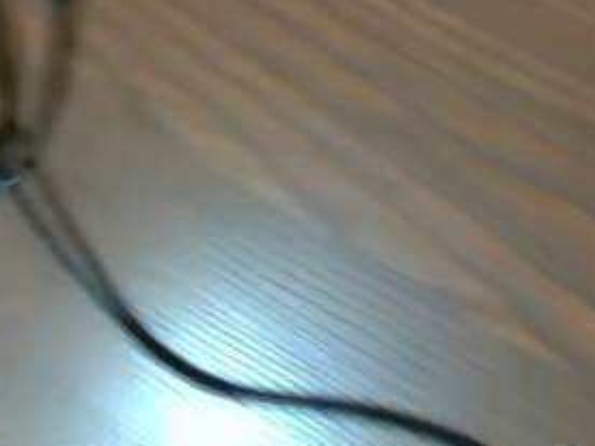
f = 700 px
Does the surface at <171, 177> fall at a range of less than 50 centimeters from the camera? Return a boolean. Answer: True
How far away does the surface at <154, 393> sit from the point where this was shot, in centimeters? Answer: Roughly 29.0 centimeters.
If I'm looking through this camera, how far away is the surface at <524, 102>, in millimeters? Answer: 245 millimeters from the camera.
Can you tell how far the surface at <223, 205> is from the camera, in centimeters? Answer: Maybe 27.7 centimeters.
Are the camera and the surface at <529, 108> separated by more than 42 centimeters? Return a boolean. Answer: False
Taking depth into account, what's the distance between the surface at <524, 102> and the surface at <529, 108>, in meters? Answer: approx 0.003 meters
